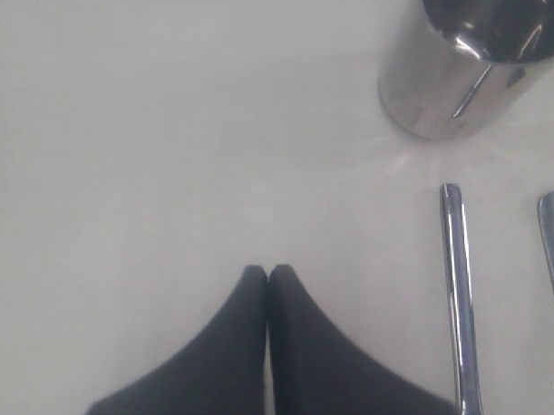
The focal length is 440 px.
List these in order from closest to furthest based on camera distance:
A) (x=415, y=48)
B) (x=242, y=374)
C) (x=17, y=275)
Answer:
(x=242, y=374) → (x=415, y=48) → (x=17, y=275)

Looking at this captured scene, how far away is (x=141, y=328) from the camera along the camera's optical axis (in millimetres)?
231

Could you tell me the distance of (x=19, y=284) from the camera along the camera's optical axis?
0.779 feet

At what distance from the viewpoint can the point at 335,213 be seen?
0.810 feet

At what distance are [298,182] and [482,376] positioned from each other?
132 millimetres

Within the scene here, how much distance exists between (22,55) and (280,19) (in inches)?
6.49

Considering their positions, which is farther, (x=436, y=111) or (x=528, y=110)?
(x=528, y=110)

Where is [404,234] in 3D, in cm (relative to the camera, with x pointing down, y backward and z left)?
(1.4, -24.3, -6.9)

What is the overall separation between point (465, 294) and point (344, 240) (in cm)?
6.6

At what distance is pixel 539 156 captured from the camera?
0.254m

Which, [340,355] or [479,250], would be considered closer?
[340,355]

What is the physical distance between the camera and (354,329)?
0.229 m

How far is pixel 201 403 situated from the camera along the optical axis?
0.184 ft

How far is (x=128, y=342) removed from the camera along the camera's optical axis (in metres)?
0.229

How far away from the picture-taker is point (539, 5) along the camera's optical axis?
20.7cm

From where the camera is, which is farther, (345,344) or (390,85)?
(390,85)

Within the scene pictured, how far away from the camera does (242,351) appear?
7.5 centimetres

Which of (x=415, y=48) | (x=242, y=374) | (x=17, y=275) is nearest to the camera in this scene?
(x=242, y=374)

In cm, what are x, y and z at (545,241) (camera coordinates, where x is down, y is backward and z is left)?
(1.8, -23.9, -14.0)

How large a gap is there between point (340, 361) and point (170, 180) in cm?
19.8

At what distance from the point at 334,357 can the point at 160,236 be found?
18.5 cm

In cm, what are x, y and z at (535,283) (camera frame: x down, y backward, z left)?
(3.8, -23.4, -13.2)

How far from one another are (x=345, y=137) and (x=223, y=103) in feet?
0.250
